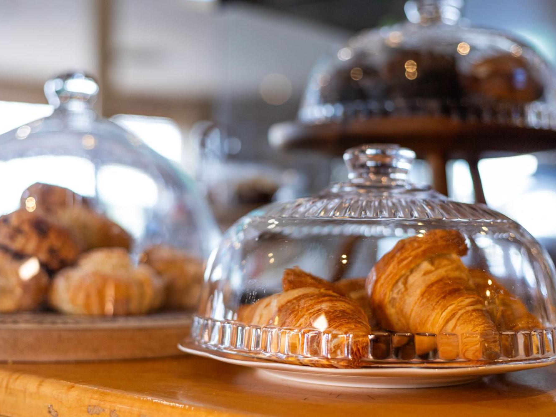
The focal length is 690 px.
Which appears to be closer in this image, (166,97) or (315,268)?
(315,268)

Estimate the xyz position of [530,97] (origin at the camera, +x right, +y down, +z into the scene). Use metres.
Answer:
(0.36, -0.16, 1.00)

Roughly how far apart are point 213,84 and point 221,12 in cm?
77

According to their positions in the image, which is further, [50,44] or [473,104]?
[50,44]

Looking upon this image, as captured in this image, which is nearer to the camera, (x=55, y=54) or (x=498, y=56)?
(x=498, y=56)

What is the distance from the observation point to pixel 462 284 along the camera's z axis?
484mm

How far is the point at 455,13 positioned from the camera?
3.95 ft

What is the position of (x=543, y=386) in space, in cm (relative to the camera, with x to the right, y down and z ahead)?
(21, 14, 55)

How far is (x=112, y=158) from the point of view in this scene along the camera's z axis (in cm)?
84

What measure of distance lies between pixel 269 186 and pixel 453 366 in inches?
86.0

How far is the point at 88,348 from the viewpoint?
0.63 metres

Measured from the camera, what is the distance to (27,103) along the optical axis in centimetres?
461

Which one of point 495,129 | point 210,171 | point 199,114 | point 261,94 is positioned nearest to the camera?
point 495,129

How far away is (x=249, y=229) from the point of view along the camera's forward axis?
23.7 inches

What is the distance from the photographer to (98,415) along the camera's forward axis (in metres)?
0.49

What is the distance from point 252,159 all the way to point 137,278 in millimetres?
3727

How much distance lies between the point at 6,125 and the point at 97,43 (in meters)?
0.85

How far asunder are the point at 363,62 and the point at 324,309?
699 mm

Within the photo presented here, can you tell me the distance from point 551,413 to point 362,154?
9.9 inches

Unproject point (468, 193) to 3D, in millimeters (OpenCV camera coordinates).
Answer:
(780, -61, 2842)

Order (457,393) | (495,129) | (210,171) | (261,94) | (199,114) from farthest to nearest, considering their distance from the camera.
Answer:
1. (199,114)
2. (261,94)
3. (210,171)
4. (495,129)
5. (457,393)

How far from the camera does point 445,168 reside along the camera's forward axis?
3.61 ft

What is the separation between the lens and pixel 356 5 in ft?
13.2
